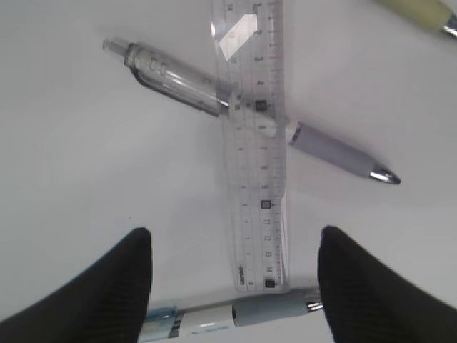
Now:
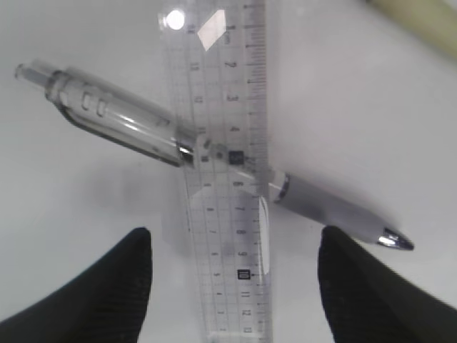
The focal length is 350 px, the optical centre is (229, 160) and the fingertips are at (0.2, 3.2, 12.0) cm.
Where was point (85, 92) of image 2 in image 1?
[152, 58]
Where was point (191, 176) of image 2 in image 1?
[226, 123]
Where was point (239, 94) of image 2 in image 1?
[263, 56]
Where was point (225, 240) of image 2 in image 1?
[252, 174]
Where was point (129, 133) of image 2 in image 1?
[182, 89]
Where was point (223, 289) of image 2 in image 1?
[249, 217]
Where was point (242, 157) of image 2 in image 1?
[265, 105]
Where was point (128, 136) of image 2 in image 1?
[181, 91]
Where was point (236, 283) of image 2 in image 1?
[260, 212]
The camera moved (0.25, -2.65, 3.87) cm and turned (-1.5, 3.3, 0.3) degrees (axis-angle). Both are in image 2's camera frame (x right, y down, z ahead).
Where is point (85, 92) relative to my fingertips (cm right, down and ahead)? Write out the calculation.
In image 1: (152, 58)
Lens distortion: small
With the camera's turn undone = (152, 58) rotated by (1.5, -3.3, -0.3) degrees = (129, 47)
Shift in y = 47 − 92 = -45 px
Pixels from centre = 47 − 160 = -113 px
Depth = (focal length × move down − pixels from centre × move ahead) ÷ shift = (350 × (-2.65) − (-113) × 3.87) ÷ (-45) = (-927.5 − (-437.31)) ÷ (-45) = -490.19 ÷ (-45) = 10.9 cm
Right of the camera = (x − centre x) × depth ÷ focal length = (85 − 229) × 10.9 ÷ 350 = -4.5 cm
Down from the camera = (y − centre y) × depth ÷ focal length = (92 − 160) × 10.9 ÷ 350 = -2.1 cm
Offset = (right, down, depth) − fingertips = (-4.5, -2.1, 10.9) − (0.2, 3.2, 12.0) = (-4.7, -5.3, -1.1) cm
Would the fingertips close on that exact spot? no
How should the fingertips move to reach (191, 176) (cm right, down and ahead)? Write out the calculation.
In image 1: (226, 123)
Lens distortion: small
With the camera's turn undone = (226, 123) rotated by (1.5, -3.3, -0.3) degrees = (206, 114)
Shift in y = 114 − 176 = -62 px
Pixels from centre = 114 − 160 = -46 px
Depth = (focal length × move down − pixels from centre × move ahead) ÷ shift = (350 × (-2.65) − (-46) × 3.87) ÷ (-62) = (-927.5 − (-178.02)) ÷ (-62) = -749.48 ÷ (-62) = 12.1 cm
Right of the camera = (x − centre x) × depth ÷ focal length = (191 − 229) × 12.1 ÷ 350 = -1.3 cm
Down from the camera = (y − centre y) × depth ÷ focal length = (176 − 160) × 12.1 ÷ 350 = 0.6 cm
Offset = (right, down, depth) − fingertips = (-1.3, 0.6, 12.1) − (0.2, 3.2, 12.0) = (-1.5, -2.6, 0.1) cm
Would the fingertips close on that exact spot? no
